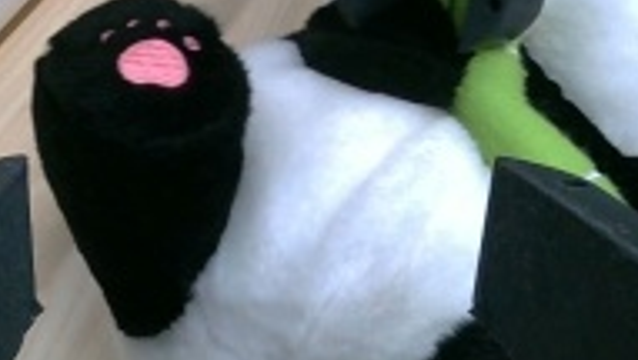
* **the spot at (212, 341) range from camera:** 16.3 centimeters
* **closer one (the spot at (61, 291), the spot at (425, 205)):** the spot at (425, 205)
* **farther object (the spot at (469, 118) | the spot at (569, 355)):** the spot at (469, 118)
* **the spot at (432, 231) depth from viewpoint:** 15.6 centimeters
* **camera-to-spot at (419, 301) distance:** 15.2 centimeters
